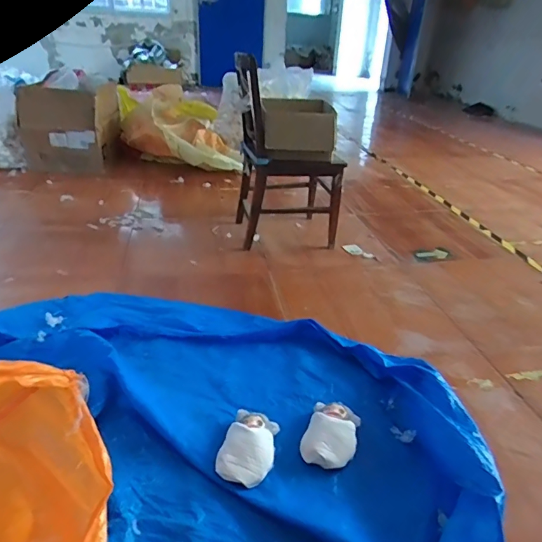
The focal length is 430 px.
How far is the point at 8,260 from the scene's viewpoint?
1859mm

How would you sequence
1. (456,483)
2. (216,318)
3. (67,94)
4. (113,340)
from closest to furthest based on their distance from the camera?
1. (456,483)
2. (113,340)
3. (216,318)
4. (67,94)

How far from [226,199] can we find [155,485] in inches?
66.38

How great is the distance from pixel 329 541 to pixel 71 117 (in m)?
2.383

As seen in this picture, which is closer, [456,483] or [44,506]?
[44,506]

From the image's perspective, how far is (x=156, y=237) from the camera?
1985 millimetres

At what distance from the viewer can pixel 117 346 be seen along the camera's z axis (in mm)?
1244

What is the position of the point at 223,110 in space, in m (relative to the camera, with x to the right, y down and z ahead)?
(-0.292, -0.992, 2.675)

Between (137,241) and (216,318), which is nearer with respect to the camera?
(216,318)

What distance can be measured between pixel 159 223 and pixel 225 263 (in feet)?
1.350

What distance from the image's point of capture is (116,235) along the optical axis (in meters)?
2.025

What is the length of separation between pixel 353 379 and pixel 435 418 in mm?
263

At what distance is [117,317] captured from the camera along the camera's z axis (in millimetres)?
1383

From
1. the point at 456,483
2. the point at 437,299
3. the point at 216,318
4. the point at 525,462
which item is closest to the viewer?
the point at 456,483

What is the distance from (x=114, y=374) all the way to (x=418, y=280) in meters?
1.189

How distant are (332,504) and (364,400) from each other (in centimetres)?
31.8

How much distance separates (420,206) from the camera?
2.451m

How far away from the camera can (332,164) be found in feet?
5.695

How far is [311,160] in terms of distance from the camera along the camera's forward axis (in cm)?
174.6

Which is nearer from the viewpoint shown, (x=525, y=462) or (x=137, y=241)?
(x=525, y=462)

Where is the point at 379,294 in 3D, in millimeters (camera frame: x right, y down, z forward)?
(413, 88, 1653)

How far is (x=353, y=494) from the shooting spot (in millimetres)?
939

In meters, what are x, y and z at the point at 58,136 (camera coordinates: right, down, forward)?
(-1.184, -0.750, 2.412)
